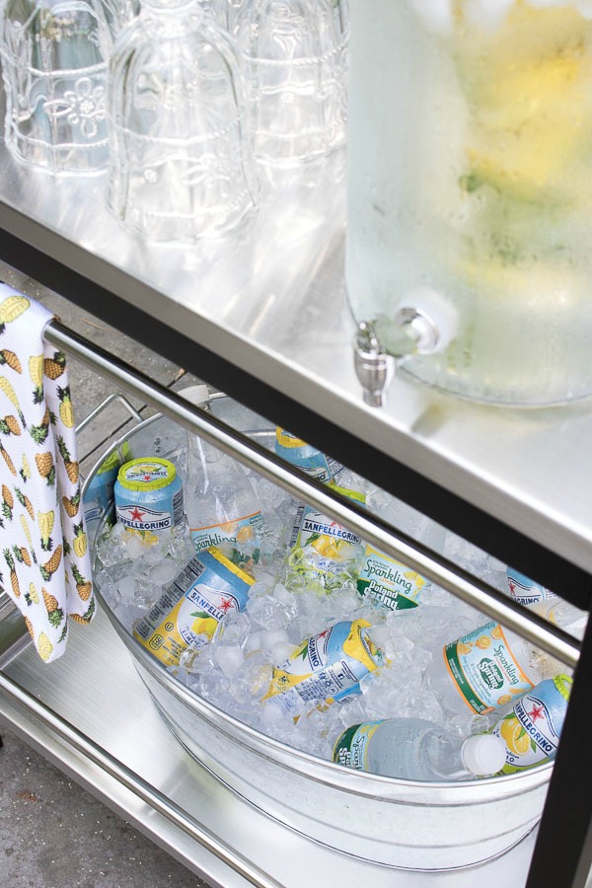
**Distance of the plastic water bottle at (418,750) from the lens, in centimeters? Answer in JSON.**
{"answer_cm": 143.0}

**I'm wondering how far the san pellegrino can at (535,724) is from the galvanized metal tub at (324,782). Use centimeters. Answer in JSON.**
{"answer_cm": 18.4}

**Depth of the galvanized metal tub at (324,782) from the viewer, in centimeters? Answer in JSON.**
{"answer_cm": 134.9}

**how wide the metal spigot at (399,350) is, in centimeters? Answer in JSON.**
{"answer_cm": 3.6}

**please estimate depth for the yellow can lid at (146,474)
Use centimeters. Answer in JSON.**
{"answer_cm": 152.9}

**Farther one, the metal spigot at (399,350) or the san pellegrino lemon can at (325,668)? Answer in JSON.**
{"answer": "san pellegrino lemon can"}

